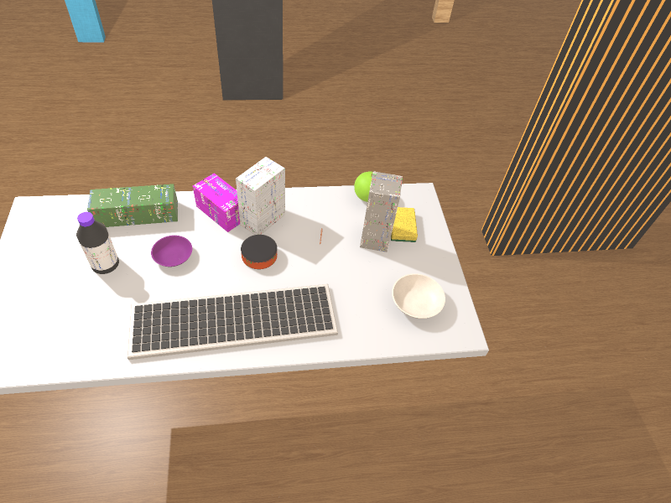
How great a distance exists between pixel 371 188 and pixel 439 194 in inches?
60.14

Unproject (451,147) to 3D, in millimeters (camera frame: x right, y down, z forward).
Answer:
(626, -558, 2855)

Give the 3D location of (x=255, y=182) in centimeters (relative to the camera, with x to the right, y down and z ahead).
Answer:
(-18.1, -15.7, 119.8)

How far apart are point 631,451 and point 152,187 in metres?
1.826

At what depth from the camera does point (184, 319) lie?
1128 mm

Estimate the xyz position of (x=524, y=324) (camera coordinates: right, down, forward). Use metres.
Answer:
(0.779, 0.299, 2.181)

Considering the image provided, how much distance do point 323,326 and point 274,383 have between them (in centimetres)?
88.0

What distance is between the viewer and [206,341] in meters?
1.100

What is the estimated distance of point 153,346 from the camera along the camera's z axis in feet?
3.556

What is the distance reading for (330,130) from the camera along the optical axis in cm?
287.3

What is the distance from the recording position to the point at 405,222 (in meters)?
1.341

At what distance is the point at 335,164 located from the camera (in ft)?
8.869

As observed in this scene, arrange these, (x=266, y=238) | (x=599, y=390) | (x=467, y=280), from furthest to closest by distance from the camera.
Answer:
(x=467, y=280), (x=599, y=390), (x=266, y=238)

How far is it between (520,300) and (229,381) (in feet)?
4.086

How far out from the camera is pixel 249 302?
1.168 m

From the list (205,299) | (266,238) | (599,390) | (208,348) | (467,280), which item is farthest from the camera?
(467,280)

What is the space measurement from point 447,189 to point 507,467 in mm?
1341

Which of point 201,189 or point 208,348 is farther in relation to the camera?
point 201,189

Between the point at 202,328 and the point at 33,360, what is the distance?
1.102ft

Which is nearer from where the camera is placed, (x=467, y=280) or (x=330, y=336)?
(x=330, y=336)

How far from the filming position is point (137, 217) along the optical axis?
1.284 m

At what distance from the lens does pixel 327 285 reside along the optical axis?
3.985ft
